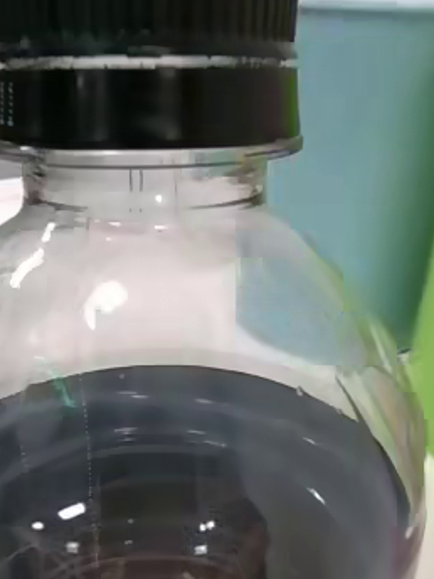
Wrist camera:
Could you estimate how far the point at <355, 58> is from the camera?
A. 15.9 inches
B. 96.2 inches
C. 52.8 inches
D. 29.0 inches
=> A
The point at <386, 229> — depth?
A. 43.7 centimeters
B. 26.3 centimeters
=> A
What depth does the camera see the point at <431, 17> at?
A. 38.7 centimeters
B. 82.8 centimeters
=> A
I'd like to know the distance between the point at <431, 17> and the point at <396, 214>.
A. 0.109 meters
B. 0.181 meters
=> A
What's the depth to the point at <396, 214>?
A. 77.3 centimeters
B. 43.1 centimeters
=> B
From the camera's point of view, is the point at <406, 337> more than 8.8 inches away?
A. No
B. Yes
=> B
